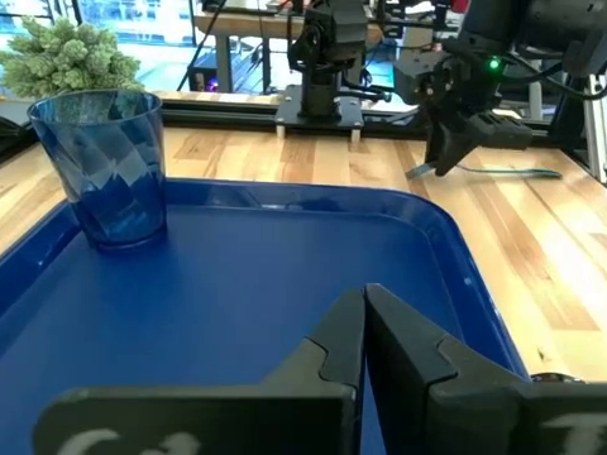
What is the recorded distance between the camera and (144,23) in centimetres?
363.0

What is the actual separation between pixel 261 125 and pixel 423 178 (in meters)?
0.249

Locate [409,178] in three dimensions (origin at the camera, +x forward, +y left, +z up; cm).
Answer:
(48.4, -12.6, 5.8)

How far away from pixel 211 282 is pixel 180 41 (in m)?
3.895

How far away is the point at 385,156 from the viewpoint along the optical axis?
1.765ft

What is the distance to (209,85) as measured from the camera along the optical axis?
242.1 centimetres

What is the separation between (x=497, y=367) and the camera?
0.203ft

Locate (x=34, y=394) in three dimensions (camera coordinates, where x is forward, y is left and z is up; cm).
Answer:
(23.3, 15.0, -9.4)

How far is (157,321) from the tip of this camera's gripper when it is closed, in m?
0.212

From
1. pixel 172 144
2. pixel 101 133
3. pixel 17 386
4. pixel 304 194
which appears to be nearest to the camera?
pixel 17 386

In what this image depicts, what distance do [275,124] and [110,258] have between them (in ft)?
1.085

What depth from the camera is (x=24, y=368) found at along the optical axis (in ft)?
0.816

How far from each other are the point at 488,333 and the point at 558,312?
0.086m

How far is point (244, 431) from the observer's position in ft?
0.119

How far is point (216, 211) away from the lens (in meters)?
0.404

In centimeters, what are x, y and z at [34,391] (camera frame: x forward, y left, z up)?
(23.6, 15.2, -9.3)

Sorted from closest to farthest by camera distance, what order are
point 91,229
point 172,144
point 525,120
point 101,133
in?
1. point 101,133
2. point 91,229
3. point 172,144
4. point 525,120

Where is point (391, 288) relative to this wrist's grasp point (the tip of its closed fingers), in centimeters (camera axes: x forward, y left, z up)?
(20.8, -5.3, -2.8)

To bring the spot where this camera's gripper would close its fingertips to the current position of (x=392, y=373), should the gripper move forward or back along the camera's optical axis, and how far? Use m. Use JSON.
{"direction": "back", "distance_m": 0.032}

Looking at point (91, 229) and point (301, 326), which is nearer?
point (301, 326)

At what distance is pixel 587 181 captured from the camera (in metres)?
0.493

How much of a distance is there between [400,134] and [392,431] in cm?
55.2

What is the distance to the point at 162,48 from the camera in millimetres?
3719

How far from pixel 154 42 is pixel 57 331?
13.159 ft

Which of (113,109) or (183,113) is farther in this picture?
(183,113)

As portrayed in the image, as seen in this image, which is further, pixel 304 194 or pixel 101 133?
pixel 304 194

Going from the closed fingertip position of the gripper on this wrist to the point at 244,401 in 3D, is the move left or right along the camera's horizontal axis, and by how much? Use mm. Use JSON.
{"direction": "left", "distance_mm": 21}
